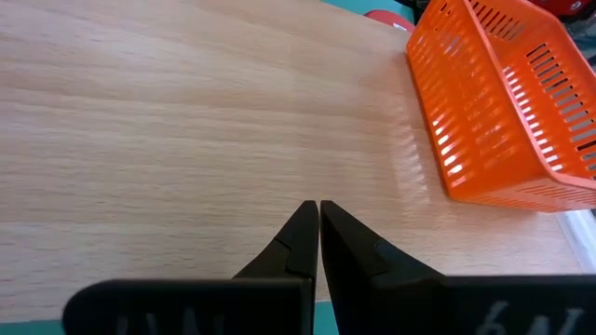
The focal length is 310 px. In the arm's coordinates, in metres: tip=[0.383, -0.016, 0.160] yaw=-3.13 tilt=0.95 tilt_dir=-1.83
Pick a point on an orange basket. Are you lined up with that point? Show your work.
Orange basket: at (535, 148)
Going straight down, the gripper lands at: (305, 234)
Offset right in the image ≈ 0.081 m
Offset up in the image ≈ 0.030 m
Image right, in the arm's axes = (cos(yaw), sin(yaw)) = (cos(-3.13), sin(-3.13)) = (-1.000, -0.012)
Image up, in the arm's axes = (-sin(yaw), cos(yaw)) = (0.012, -1.000)
Move = offset right × image right + offset up × image up = 0.081 × (-1.000, -0.012) + 0.030 × (0.012, -1.000) = (-0.081, -0.031) m
New position = tip + move = (0.383, -0.016) + (-0.081, -0.031) = (0.302, -0.047) m
Length of the move = √((-0.081)² + (-0.031)²) = 0.087 m
Lined up (within 0.02 m)? 0.087 ≥ 0.02, so no
